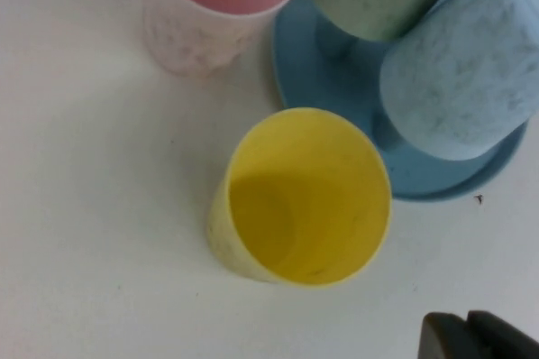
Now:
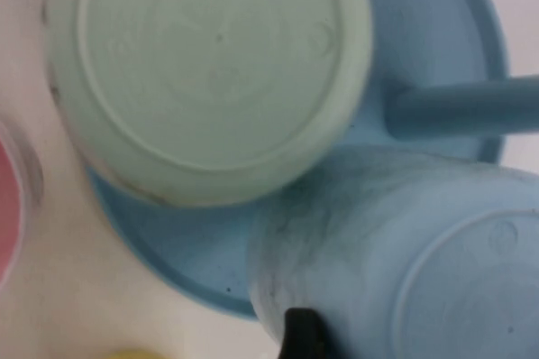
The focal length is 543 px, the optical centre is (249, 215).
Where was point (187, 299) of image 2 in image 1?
hidden
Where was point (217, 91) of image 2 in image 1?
out of view
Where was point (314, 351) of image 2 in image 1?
on the gripper
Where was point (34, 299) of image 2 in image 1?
[201, 145]
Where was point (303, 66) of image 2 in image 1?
out of view
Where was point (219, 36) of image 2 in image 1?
out of view
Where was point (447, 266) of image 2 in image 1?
out of view
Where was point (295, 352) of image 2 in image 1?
on the gripper
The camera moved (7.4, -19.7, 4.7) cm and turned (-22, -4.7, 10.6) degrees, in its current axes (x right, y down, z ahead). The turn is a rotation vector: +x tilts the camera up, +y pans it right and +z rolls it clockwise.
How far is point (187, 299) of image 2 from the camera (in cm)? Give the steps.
In image 1: hidden, so can't triangulate
Depth by eye ≈ 25.7 cm
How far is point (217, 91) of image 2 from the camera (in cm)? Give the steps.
In image 1: out of view, so can't triangulate
Depth by eye ≈ 10.6 cm
